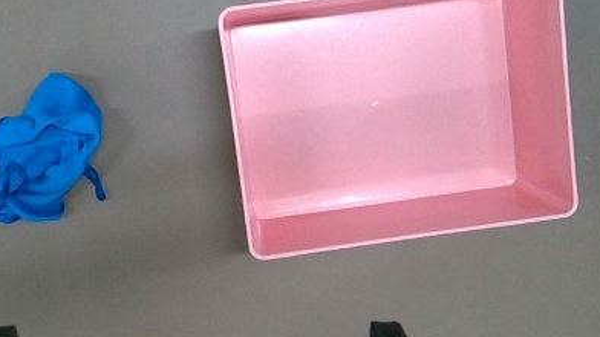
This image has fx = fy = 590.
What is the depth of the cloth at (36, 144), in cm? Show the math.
Real size ≈ 13.8 cm
Edges: (33, 90), (41, 220)
Size in the image = √((41 - 33)² + (220 - 90)²) = 130 px
Depth = focal length · real size / size in the image = 590 · 13.8 / 130 = 62.6 cm
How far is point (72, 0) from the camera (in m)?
0.63
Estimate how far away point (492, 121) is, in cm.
65.2
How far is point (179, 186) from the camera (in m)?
0.66
